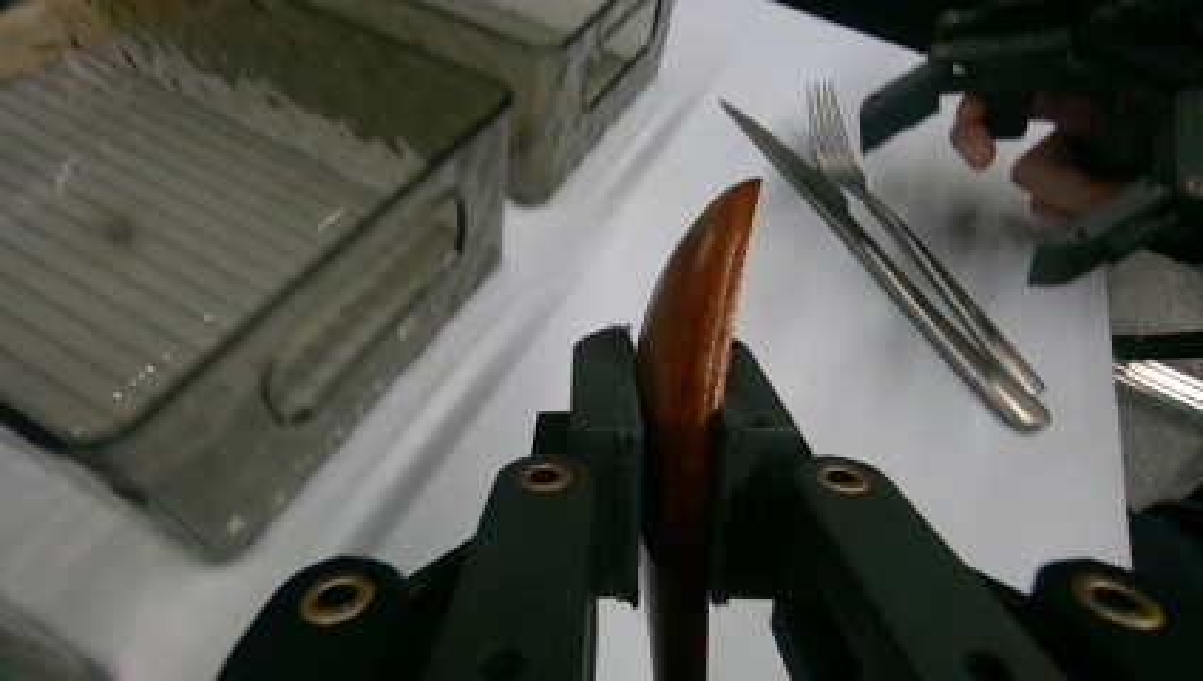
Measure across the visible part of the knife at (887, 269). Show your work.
Physical size ≈ 22.0 cm
Endpoints: (732, 105), (1036, 427)
Apparent size = √((1036 - 732)² + (427 - 105)²) = 443 px
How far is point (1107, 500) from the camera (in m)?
0.23
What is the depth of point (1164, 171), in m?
0.19
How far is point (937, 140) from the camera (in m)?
0.36
